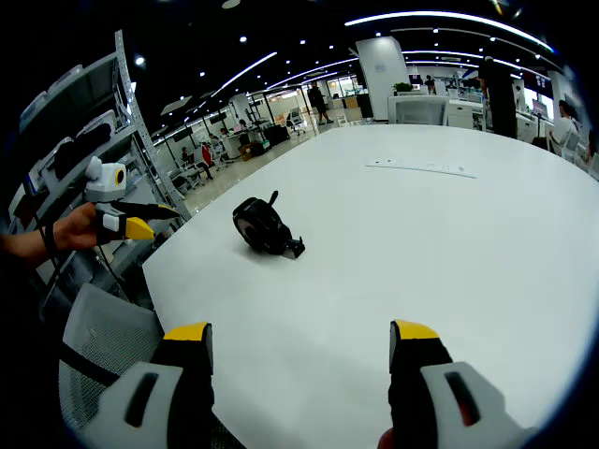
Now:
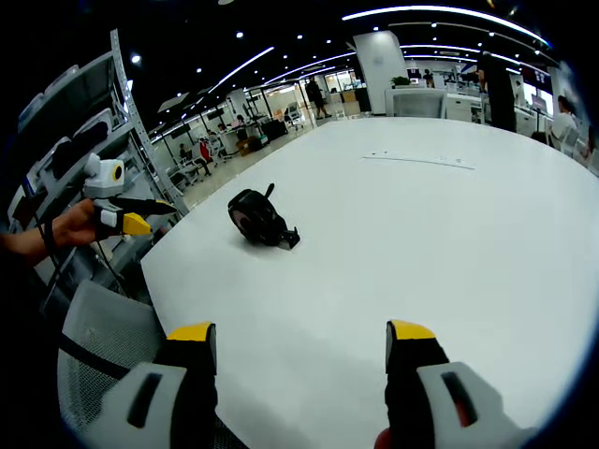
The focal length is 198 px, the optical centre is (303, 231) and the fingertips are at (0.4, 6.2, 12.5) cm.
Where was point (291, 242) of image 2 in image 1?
[296, 251]
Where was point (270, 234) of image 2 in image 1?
[275, 242]
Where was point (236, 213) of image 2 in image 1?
[241, 222]
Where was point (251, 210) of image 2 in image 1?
[255, 218]
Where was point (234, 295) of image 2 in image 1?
[237, 302]
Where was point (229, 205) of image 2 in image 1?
[234, 213]
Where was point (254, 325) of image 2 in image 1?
[256, 331]
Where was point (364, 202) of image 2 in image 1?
[368, 211]
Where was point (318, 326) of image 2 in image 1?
[321, 333]
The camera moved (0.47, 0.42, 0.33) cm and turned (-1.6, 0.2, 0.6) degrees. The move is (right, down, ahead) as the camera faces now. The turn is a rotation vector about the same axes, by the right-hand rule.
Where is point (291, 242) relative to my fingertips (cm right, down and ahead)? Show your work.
Same point in image 1: (296, 251)
Lens distortion: small
With the camera's turn undone = (296, 251) rotated by (1.6, -0.2, -0.6) degrees = (296, 246)
Shift in x = 296 - 291 = 5 px, too small to triangulate
Estimated depth ~ 29.6 cm
Right of the camera = (x - centre x) * depth / focal length = (291 - 303) * 29.6 / 198 = -1.8 cm
Down from the camera = (y - centre y) * depth / focal length = (242 - 231) * 29.6 / 198 = 1.6 cm
Offset = (right, down, depth) - fingertips = (-1.8, 1.6, 29.6) - (0.4, 6.2, 12.5) = (-2.2, -4.6, 17.1) cm
Between the fingers? no
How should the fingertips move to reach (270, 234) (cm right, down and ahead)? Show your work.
Same point in image 1: (275, 242)
Lens distortion: small
With the camera's turn undone = (275, 242) rotated by (1.6, -0.2, -0.6) degrees = (274, 237)
Shift in x = 274 - 270 = 4 px, too small to triangulate
Estimated depth ~ 30.2 cm
Right of the camera = (x - centre x) * depth / focal length = (270 - 303) * 30.2 / 198 = -5.0 cm
Down from the camera = (y - centre y) * depth / focal length = (234 - 231) * 30.2 / 198 = 0.5 cm
Offset = (right, down, depth) - fingertips = (-5.0, 0.5, 30.2) - (0.4, 6.2, 12.5) = (-5.4, -5.7, 17.7) cm
Between the fingers? no
